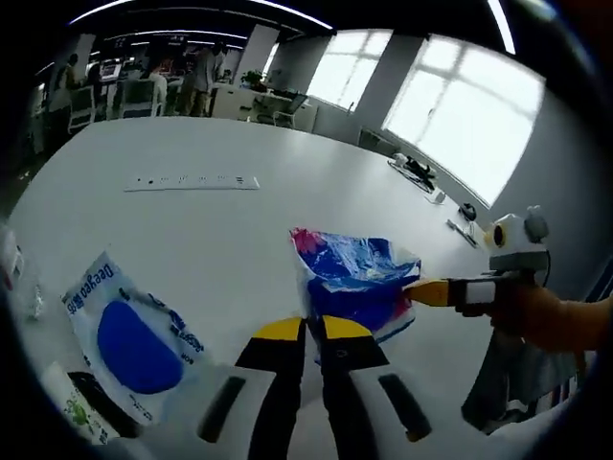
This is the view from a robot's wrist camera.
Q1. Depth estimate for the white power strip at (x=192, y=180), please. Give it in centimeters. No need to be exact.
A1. 35 cm

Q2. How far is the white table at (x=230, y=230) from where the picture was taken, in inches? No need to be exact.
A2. 12 in

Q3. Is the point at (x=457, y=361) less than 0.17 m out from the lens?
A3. No

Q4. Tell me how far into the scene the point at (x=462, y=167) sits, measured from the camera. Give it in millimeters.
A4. 1684 mm

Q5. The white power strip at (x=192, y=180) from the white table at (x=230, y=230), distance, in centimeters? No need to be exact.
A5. 16 cm

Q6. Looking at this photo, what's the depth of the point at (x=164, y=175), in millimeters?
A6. 325 mm

